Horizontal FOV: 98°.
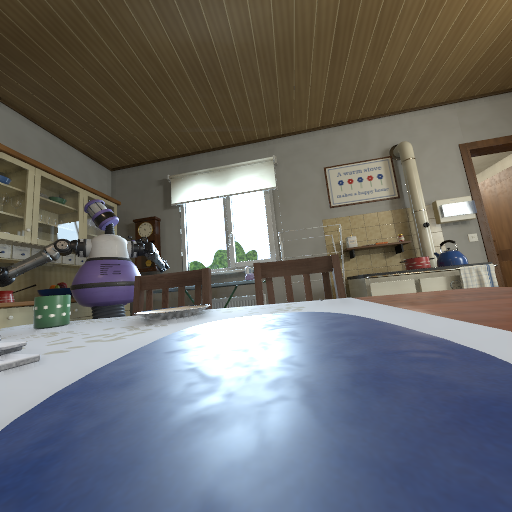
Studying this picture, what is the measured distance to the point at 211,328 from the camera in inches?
12.47

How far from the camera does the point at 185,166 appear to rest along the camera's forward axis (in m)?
2.900

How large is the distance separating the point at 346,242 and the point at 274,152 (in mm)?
1401

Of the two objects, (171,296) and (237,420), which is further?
(171,296)

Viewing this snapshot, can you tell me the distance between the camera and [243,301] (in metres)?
2.436

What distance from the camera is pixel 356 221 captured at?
243.7cm

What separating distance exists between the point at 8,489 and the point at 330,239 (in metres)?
2.571

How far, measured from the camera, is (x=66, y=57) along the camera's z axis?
5.422ft

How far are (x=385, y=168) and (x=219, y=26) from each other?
2.029 metres

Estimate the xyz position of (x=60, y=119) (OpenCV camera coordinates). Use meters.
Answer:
(-1.945, -1.358, 2.192)

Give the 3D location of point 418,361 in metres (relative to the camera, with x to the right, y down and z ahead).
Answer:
(0.093, 0.061, 0.126)

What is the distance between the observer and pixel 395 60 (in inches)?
75.47

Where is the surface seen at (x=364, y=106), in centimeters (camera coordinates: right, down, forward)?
(118.0, -162.6, 239.6)

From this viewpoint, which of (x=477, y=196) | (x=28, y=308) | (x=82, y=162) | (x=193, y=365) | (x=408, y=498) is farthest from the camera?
(x=82, y=162)

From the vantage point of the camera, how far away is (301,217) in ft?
8.376

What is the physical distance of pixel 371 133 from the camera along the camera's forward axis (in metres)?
2.546

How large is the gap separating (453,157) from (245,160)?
2291mm

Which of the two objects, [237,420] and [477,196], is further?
[477,196]

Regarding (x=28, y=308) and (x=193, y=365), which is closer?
(x=193, y=365)

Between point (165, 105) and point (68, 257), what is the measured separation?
1768 millimetres

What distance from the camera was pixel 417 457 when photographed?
60mm

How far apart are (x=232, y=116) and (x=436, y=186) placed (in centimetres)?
230.7

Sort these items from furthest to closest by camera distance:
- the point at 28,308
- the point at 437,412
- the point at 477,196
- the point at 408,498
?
1. the point at 477,196
2. the point at 28,308
3. the point at 437,412
4. the point at 408,498
